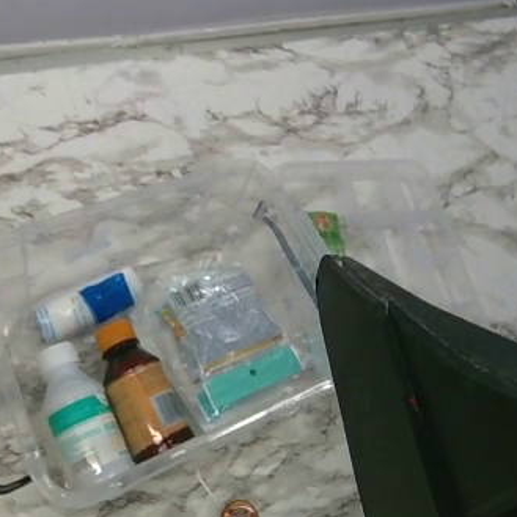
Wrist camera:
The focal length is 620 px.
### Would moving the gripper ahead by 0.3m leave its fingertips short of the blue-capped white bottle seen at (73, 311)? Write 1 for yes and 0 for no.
0

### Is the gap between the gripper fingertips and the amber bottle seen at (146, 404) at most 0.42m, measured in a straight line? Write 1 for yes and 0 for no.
1

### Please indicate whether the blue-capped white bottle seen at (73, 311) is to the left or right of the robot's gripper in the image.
Left.

